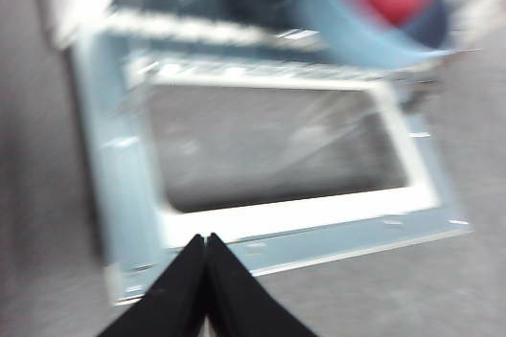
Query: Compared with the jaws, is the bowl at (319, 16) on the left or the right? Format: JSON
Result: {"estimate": "right"}
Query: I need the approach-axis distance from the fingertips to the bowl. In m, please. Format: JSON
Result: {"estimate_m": 0.233}
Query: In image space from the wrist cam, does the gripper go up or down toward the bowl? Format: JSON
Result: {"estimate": "up"}
